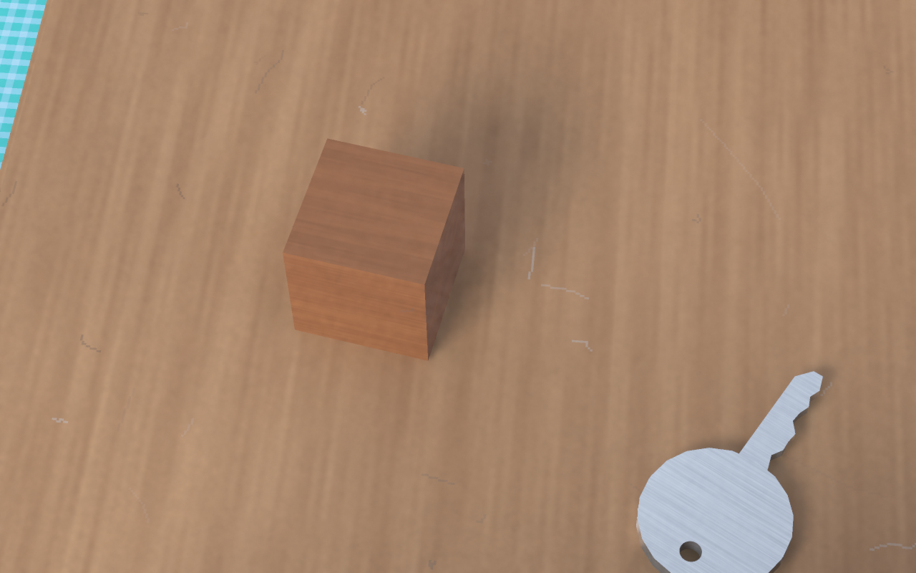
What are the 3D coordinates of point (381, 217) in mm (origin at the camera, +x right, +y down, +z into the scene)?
(-14, -13, 353)

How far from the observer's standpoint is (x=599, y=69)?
0.405 meters

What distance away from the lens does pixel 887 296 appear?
37.4 centimetres

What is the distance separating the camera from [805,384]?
36.1cm

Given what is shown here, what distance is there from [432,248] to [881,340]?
0.089m

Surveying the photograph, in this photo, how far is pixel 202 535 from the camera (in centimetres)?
34.9

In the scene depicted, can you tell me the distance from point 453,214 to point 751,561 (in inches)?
3.27

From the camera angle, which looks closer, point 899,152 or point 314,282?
point 314,282

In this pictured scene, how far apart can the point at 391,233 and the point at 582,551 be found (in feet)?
0.218

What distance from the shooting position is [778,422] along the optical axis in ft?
1.170

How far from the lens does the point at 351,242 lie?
350 millimetres

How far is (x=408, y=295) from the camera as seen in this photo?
0.350 m

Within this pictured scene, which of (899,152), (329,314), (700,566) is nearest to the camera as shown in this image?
(700,566)

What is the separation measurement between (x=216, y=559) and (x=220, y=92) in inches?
4.17

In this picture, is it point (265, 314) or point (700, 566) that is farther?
point (265, 314)

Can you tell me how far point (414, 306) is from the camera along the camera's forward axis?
35.2 cm

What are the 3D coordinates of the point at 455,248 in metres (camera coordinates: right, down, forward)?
(0.000, -0.007, 0.370)

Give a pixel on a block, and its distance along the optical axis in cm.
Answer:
(376,248), 35.0 cm
